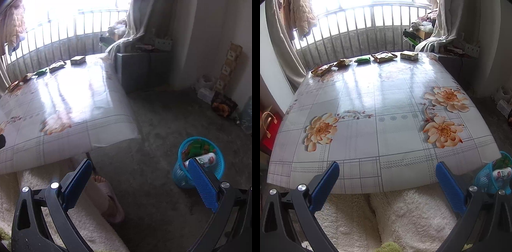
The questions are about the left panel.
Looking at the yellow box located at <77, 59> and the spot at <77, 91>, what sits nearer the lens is the spot at <77, 91>.
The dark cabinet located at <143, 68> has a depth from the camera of 98.6 cm.
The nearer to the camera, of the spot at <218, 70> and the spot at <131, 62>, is the spot at <131, 62>.
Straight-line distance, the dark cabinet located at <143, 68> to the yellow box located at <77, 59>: 67.9 cm.
